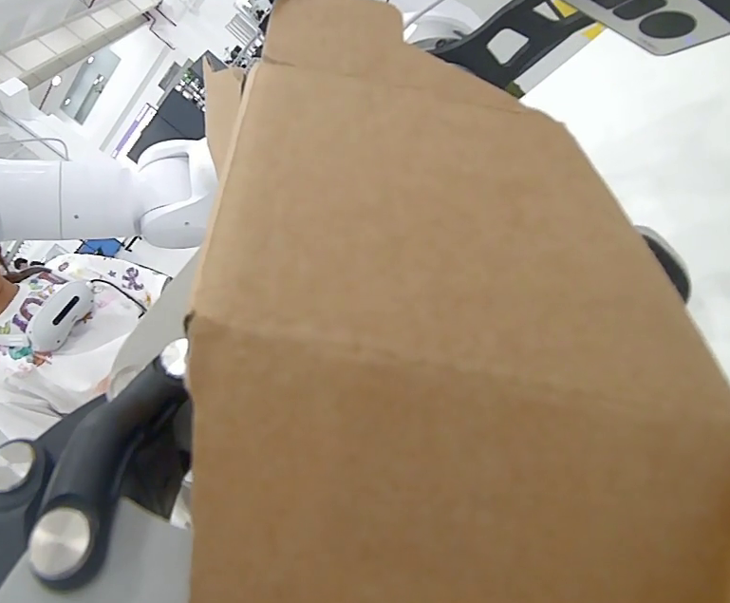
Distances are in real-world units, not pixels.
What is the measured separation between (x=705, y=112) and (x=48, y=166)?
1.970 ft

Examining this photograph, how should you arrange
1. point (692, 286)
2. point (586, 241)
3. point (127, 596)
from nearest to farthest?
point (127, 596), point (586, 241), point (692, 286)

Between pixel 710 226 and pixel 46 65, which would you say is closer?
pixel 710 226

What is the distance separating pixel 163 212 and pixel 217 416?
460mm

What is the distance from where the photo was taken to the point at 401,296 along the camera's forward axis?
0.06m

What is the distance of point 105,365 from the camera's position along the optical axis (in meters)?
0.80

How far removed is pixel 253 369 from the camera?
5.6 centimetres

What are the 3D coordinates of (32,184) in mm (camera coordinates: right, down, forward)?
(-344, -117, 395)

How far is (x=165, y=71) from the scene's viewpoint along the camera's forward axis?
4.68 meters

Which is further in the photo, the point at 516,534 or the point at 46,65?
the point at 46,65

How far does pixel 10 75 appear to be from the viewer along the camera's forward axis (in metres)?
4.07

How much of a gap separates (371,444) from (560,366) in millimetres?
26

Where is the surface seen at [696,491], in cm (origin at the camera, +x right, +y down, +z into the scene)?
(4.1, 2.4, 6.8)

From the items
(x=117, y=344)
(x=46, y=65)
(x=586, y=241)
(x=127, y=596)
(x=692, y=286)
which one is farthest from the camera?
(x=46, y=65)

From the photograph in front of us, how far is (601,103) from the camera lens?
45.5 centimetres

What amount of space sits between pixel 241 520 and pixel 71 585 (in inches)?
0.93

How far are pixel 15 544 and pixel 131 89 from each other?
19.335 ft

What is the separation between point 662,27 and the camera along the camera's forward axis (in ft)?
0.57

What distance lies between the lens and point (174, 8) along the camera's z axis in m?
4.67

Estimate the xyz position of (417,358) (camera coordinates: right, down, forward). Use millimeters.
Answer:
(6, 7, 60)

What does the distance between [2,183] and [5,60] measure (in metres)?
5.95

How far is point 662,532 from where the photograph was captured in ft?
0.22

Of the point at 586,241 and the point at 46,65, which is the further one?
the point at 46,65
